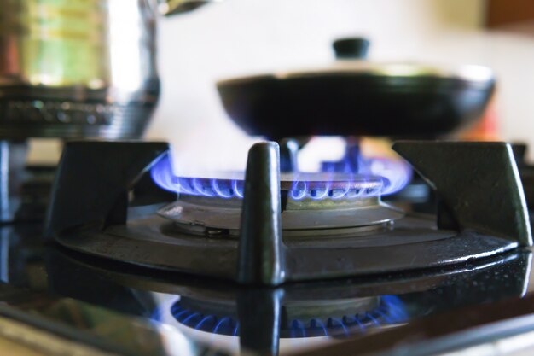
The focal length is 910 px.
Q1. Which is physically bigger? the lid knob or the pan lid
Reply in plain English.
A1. Looks like the pan lid.

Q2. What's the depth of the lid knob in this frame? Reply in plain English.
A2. 83.5 cm.

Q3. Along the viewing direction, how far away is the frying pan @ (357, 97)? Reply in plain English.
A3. Approximately 74.7 cm.

